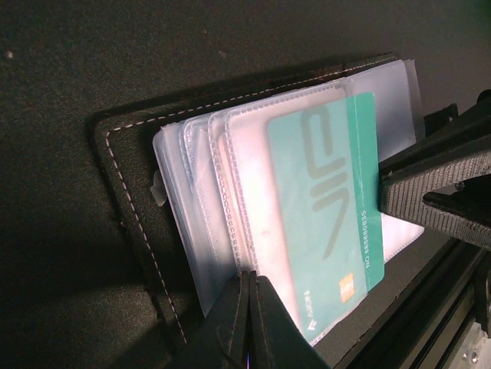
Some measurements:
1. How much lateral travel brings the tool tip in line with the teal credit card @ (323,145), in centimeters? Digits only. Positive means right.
2.5
